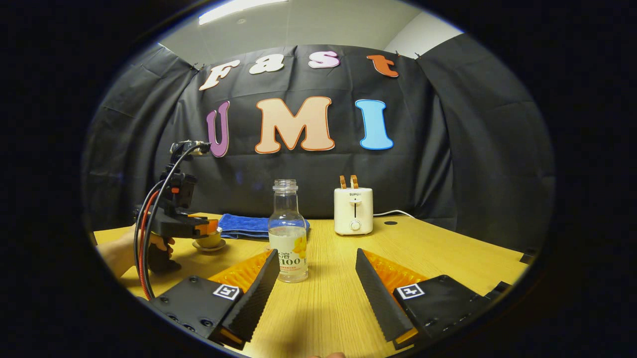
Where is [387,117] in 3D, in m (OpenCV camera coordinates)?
(0.330, -0.361, 0.658)

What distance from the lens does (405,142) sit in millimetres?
649

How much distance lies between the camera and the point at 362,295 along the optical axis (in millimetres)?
174

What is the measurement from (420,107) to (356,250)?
0.843 m

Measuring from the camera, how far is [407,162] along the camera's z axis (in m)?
0.653

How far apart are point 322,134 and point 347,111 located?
0.183 metres

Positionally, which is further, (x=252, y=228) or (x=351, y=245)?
(x=252, y=228)

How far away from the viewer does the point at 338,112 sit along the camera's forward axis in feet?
2.198

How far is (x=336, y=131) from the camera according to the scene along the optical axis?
673 millimetres

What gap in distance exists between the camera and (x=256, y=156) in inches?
26.82

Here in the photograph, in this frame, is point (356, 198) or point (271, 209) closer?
point (356, 198)

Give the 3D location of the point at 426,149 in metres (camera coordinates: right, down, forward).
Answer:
(0.537, -0.190, 0.645)

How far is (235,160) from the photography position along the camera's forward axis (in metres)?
0.687

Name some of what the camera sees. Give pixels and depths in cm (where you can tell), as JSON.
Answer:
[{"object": "light wooden bench", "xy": [438, 249], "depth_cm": 27.5}, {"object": "bright light strip", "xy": [239, 8]}, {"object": "pale ceiling", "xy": [308, 22]}]

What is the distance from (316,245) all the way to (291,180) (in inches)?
10.37

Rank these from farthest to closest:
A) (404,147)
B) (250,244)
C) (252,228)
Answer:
(404,147)
(252,228)
(250,244)

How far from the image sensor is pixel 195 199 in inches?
25.97

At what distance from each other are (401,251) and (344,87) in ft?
2.736
